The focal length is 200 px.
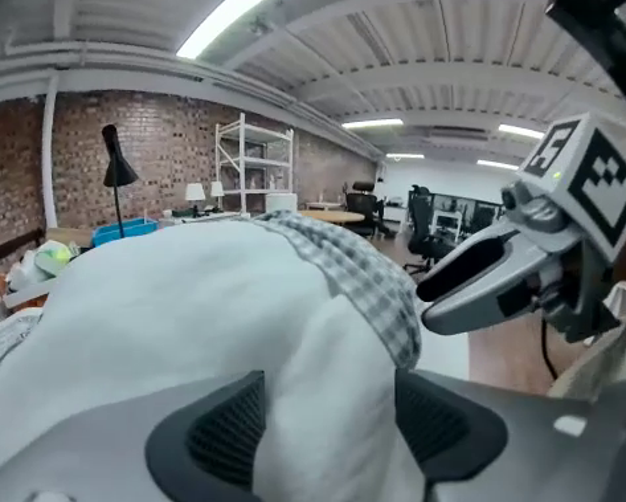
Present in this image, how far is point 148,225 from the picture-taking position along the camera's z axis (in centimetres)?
78.7

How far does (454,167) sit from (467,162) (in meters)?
0.410

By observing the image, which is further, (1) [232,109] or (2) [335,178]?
(2) [335,178]

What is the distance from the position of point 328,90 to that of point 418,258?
3215mm

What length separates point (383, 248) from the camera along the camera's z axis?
3.768m

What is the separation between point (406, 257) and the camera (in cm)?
321.5

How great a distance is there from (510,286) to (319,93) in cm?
399.0

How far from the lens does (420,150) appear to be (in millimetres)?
5096

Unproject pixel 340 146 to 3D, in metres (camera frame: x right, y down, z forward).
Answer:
(0.709, -2.833, 5.122)

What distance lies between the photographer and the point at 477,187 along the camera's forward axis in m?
4.443

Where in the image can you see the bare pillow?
[163, 311]

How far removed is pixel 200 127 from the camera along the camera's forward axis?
2468 mm

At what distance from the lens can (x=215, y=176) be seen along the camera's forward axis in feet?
9.240

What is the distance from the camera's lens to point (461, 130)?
3642mm

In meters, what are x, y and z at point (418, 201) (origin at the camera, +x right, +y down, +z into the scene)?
(1.315, -0.642, 2.312)

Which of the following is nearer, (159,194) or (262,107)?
(159,194)

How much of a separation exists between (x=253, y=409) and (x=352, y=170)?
248.53 inches
